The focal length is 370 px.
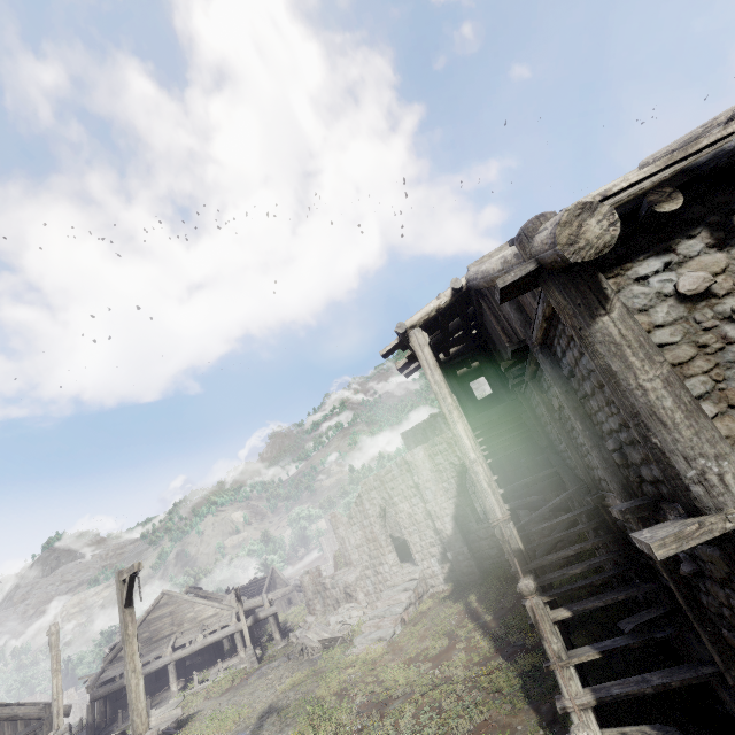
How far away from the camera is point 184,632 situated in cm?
2683

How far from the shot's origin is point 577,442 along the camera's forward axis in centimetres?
739

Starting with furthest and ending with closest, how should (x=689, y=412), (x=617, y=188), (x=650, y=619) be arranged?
1. (x=650, y=619)
2. (x=617, y=188)
3. (x=689, y=412)

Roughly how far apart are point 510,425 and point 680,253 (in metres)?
8.76

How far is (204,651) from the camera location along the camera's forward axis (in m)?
26.6

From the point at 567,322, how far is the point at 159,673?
36805 millimetres

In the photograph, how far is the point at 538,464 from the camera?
12227 millimetres

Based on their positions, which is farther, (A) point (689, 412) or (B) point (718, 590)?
(B) point (718, 590)

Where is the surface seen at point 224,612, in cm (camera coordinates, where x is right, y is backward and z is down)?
(-1090, -2802, 1869)

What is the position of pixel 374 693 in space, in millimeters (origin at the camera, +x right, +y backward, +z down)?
(268, -13195, 11690)

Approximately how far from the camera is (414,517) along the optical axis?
21.9 metres

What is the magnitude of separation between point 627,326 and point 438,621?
59.8 ft

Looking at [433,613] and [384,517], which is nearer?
[433,613]

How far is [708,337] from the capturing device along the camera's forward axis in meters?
3.51

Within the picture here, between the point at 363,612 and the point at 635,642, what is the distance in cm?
2122

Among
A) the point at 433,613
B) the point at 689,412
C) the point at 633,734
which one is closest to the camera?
the point at 689,412

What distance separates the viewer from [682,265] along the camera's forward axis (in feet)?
12.4

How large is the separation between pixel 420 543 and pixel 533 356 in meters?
18.0

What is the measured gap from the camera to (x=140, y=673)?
29.1 feet

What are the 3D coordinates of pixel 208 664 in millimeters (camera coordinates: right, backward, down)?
(-11348, -26219, 21180)

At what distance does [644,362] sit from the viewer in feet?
11.4

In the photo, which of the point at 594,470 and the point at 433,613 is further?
the point at 433,613

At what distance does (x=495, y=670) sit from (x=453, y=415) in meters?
7.73
